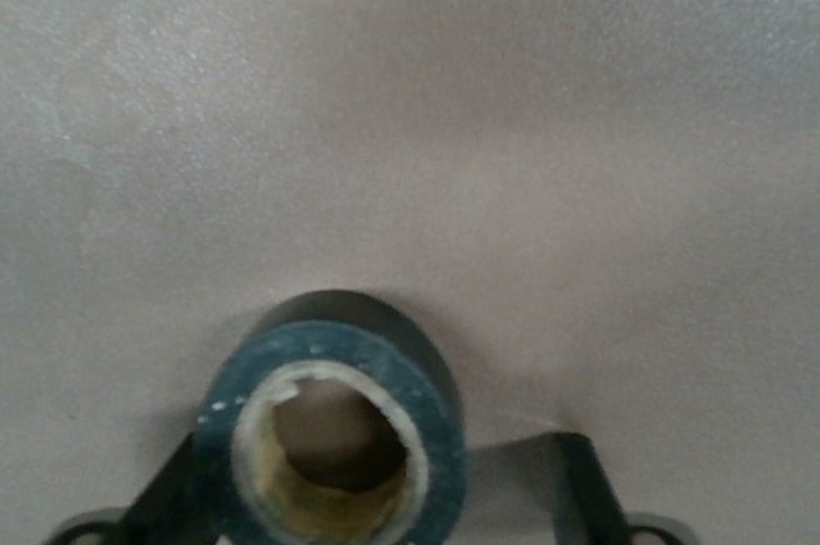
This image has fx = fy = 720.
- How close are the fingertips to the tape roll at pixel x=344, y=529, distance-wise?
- about 2.9 centimetres
